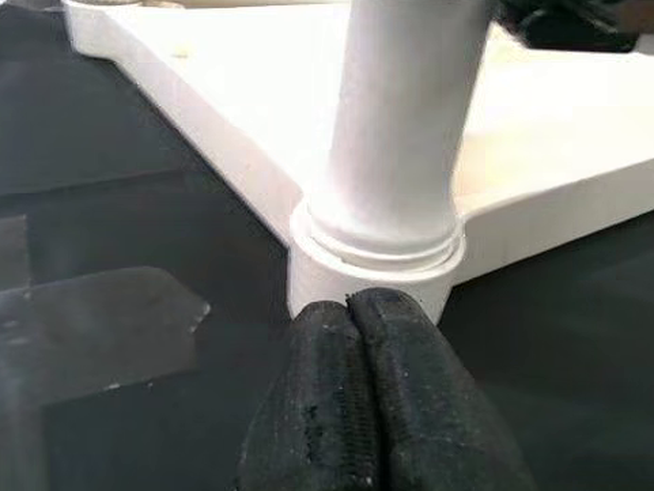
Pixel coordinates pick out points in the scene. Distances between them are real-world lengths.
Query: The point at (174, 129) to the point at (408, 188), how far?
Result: 7.1 inches
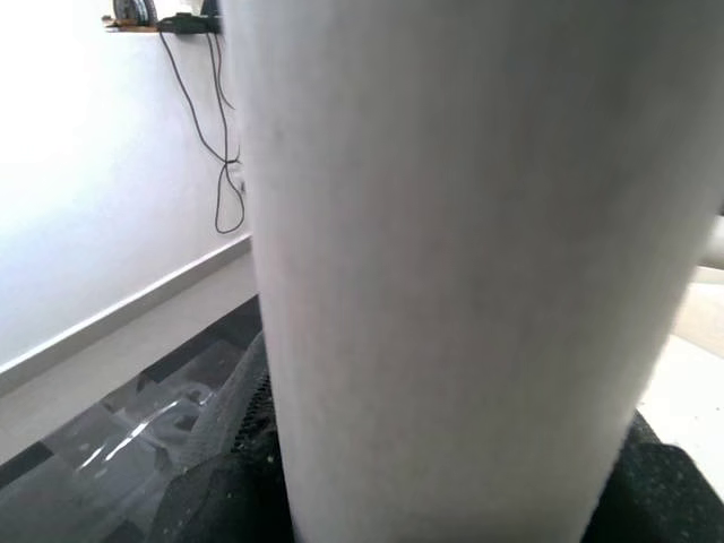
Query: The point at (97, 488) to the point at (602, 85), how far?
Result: 40.3 inches
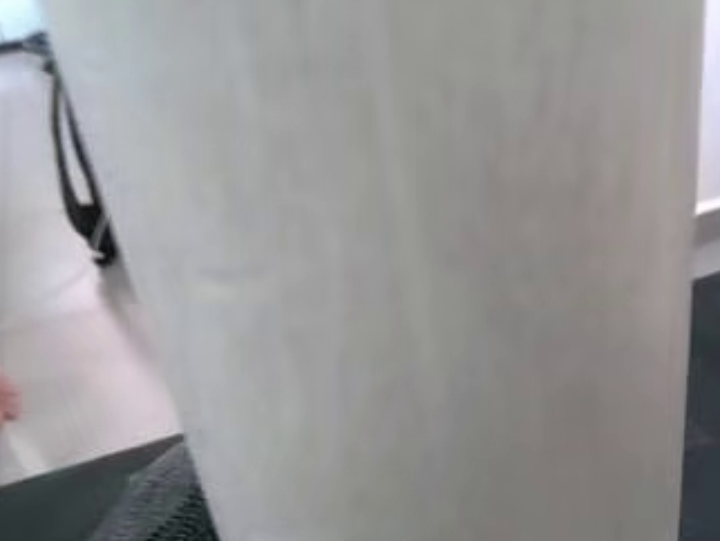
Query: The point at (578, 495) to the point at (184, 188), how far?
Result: 1.2 inches
